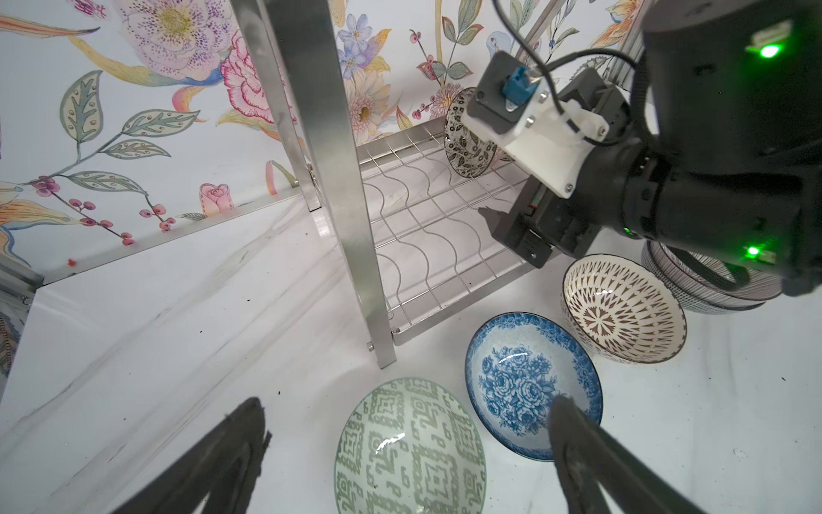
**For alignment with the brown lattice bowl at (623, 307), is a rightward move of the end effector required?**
Yes.

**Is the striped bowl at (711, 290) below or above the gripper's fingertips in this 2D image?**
Above.

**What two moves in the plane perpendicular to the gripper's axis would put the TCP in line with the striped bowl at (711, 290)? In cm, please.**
Right 30.1 cm / down 7.2 cm.

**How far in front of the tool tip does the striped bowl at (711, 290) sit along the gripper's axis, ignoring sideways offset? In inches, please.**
Approx. 6.7 in.

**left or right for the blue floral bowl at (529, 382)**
Right.

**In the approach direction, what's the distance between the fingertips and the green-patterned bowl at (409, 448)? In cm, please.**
Approx. 10.5 cm.

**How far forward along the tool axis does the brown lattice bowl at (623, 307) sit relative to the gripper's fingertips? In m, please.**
Approx. 0.205 m.

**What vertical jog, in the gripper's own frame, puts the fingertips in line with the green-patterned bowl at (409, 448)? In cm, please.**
Down 19.4 cm.

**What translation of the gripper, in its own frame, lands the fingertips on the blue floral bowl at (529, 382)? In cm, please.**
Right 13.1 cm / down 16.3 cm / forward 14.8 cm.

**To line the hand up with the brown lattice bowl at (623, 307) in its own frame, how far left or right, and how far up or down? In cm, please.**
Right 25.4 cm / down 11.7 cm.

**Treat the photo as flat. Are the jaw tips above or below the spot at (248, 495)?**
Above.

